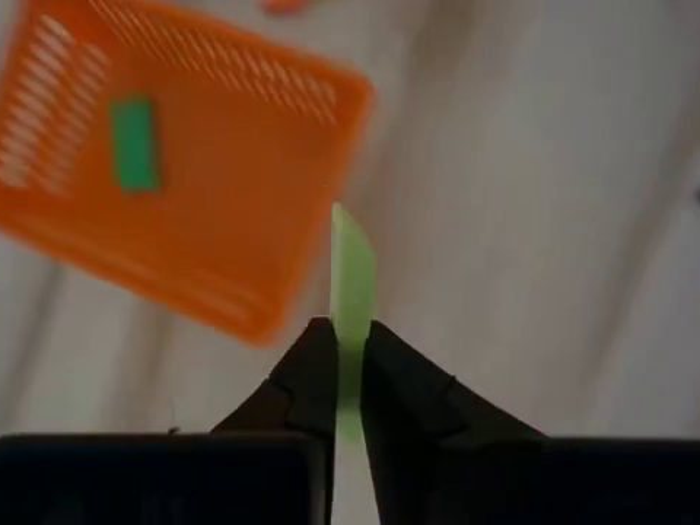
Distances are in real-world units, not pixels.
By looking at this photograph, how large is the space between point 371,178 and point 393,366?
17.1 centimetres

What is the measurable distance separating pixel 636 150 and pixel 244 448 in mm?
264

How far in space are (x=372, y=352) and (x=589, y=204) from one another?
0.198 metres

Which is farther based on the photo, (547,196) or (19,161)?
(547,196)

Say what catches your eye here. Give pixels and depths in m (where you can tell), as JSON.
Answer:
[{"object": "green eraser", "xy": [134, 143], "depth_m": 0.230}, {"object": "yellow-green eraser", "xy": [350, 277]}]

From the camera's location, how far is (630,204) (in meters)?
0.244

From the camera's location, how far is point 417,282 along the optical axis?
24.4cm

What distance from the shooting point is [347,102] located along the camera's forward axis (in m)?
0.205

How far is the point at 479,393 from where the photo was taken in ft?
0.810

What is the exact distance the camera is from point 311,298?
0.243m

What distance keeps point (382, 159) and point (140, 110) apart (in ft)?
0.409

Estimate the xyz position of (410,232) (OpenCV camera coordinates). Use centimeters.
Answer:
(3.0, -1.5, 24.3)

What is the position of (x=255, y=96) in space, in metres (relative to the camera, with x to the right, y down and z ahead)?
(-0.048, -0.084, 0.237)

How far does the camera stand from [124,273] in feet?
0.625

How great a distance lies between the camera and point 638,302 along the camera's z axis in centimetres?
24.6

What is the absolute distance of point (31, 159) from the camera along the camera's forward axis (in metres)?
0.212
